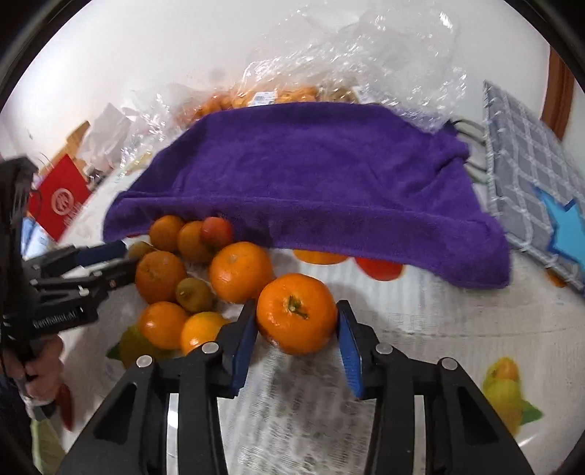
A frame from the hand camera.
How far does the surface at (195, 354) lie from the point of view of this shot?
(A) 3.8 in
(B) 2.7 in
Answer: B
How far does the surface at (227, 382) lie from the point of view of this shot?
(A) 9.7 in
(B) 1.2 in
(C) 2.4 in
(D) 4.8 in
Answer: C
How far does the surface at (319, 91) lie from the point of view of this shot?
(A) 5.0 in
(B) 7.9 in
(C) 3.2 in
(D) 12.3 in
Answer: D
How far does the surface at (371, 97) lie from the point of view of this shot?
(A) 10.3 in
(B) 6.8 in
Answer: A
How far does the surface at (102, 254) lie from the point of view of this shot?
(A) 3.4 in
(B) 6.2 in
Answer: B
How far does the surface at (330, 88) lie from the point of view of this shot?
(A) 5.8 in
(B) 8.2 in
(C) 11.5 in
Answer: C
